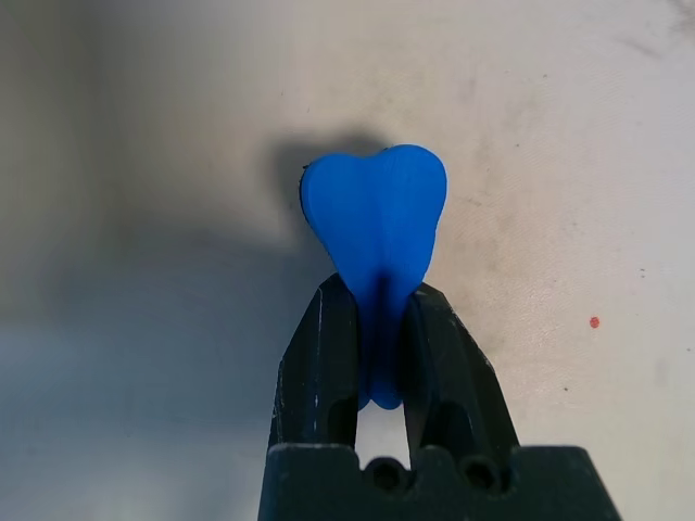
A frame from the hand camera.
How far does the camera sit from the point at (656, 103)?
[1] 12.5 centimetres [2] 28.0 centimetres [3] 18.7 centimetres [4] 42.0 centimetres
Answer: [1]
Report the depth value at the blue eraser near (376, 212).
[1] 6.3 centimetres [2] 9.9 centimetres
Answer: [2]
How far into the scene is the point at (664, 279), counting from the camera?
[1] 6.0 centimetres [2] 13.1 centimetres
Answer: [2]
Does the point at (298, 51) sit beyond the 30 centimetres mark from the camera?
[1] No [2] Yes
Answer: [1]
